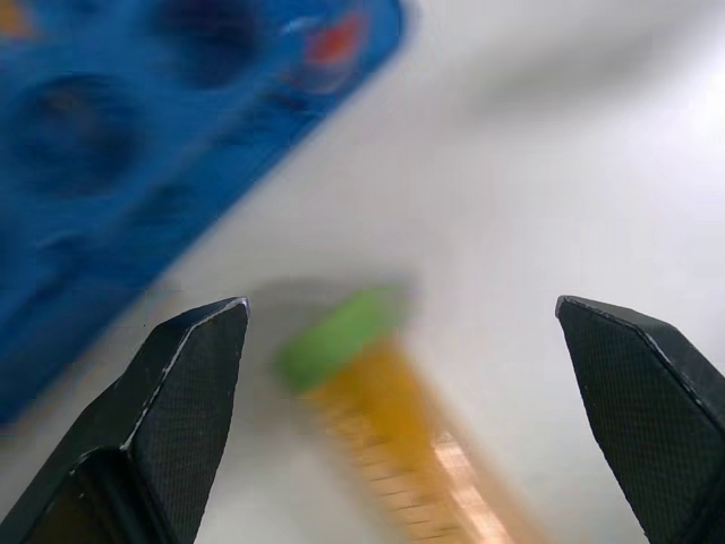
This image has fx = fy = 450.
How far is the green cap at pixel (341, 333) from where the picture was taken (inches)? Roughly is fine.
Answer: 4 inches, roughly.
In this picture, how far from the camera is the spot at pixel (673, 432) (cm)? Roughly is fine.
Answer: Looks like 6 centimetres.
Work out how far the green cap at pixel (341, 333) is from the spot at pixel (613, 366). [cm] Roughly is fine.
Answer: Looks like 6 centimetres.
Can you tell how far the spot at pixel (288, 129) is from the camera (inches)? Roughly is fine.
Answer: 6 inches or so.
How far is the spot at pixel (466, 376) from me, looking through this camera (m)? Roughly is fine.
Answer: It's about 0.14 metres away.
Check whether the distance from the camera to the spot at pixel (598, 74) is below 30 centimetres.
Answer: Yes.
